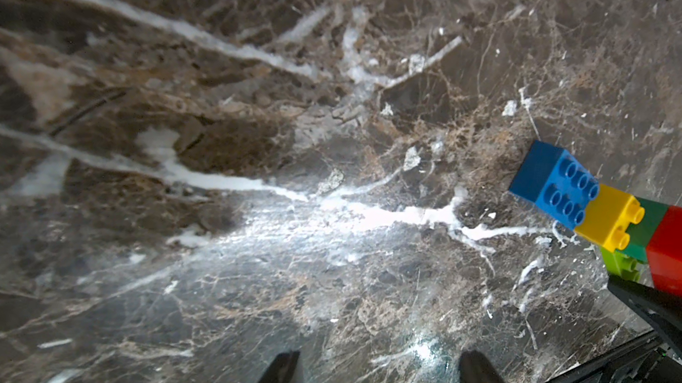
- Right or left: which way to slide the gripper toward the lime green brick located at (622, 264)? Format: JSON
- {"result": "right"}
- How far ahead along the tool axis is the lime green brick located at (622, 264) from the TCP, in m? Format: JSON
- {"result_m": 0.115}
